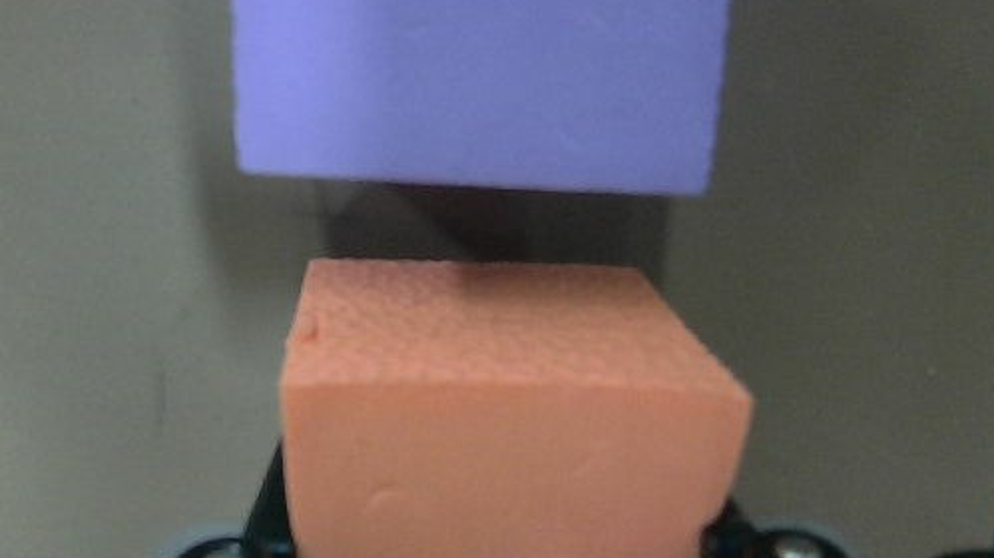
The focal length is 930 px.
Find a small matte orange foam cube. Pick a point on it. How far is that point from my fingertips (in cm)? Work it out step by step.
Where the fingertips would meet: at (481, 468), depth: about 15.9 cm
Small matte orange foam cube: at (514, 435), depth: about 11.3 cm
Ahead = object depth - fingertip depth = 11.3 - 15.9 = -4.6 cm
Right of the fingertips: about 0.1 cm
Down from the fingertips: about -1.5 cm
Distance = sqrt(ahead^2 + right^2 + down^2) = sqrt((-4.6)^2 + 0.1^2 + (-1.5)^2) = 4.8 cm
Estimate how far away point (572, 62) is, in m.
0.12
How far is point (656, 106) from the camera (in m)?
0.12
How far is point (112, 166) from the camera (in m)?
0.19
